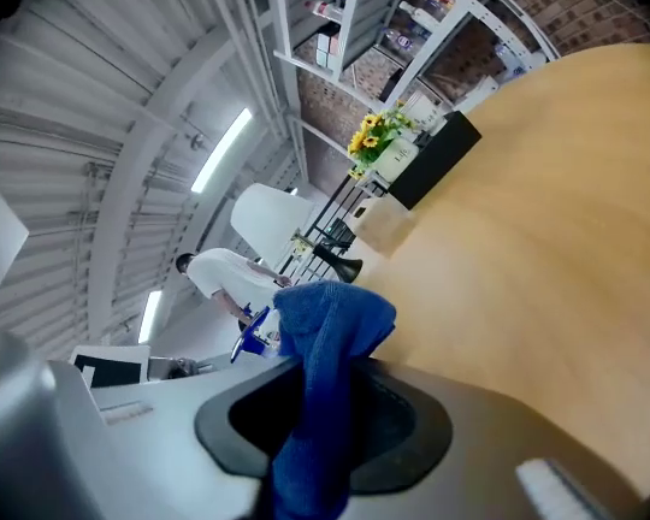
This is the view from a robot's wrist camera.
A string stretched from pixel <441, 250> to pixel <377, 119> would measure 36.2 centimeters.
Given pixel <491, 317> and the cloth seen at <332, 325>, the farther one from the lens is pixel <491, 317>.
The distance between the camera and pixel <252, 146> comes out to 293.4 centimeters.
Pixel <377, 119> sits 37.8 centimeters from the camera.
The camera sees pixel <441, 250> at a depth of 24.1 centimeters.
